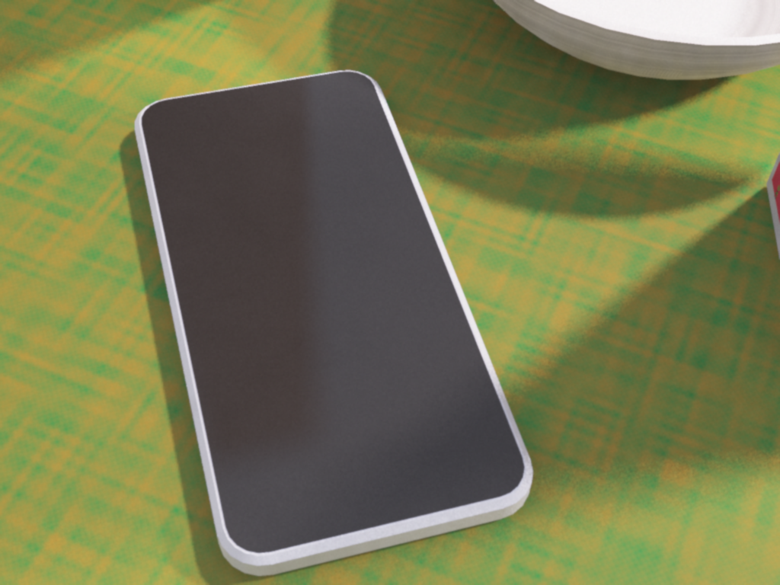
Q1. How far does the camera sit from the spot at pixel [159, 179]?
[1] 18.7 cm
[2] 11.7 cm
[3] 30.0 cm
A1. [3]

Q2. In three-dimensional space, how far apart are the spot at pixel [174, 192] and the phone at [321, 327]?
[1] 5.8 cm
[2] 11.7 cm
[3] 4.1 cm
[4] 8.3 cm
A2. [1]

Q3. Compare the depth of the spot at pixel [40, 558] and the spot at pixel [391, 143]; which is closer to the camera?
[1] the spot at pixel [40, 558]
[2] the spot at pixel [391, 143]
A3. [1]

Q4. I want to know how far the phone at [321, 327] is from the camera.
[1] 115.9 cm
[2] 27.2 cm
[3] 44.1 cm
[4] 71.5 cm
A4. [2]

